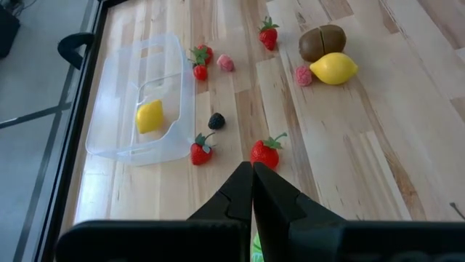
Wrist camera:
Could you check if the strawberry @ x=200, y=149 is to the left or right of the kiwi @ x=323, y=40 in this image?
left
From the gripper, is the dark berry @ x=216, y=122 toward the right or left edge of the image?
left
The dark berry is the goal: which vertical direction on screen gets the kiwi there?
down
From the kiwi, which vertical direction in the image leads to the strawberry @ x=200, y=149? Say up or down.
down
